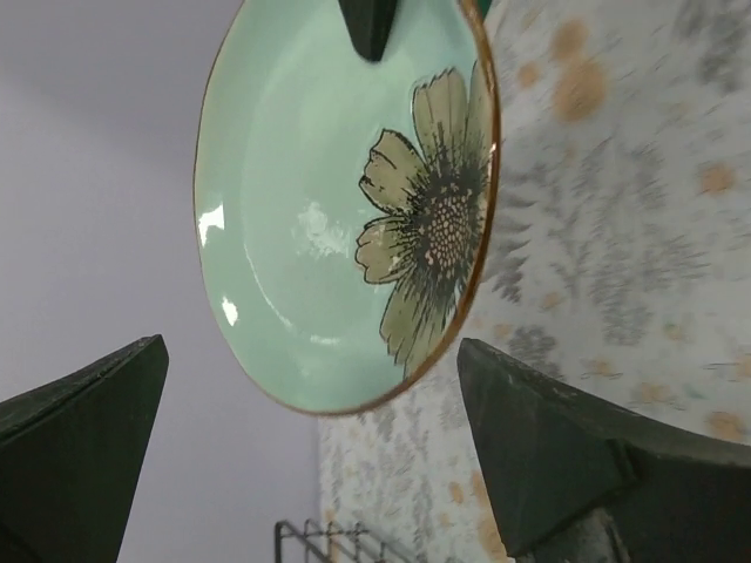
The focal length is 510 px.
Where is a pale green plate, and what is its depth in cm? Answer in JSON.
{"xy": [349, 157], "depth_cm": 20.4}
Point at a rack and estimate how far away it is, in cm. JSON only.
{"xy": [322, 542], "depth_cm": 75.7}
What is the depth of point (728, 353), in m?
0.27
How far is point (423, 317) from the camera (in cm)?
17.0
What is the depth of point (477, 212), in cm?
14.5
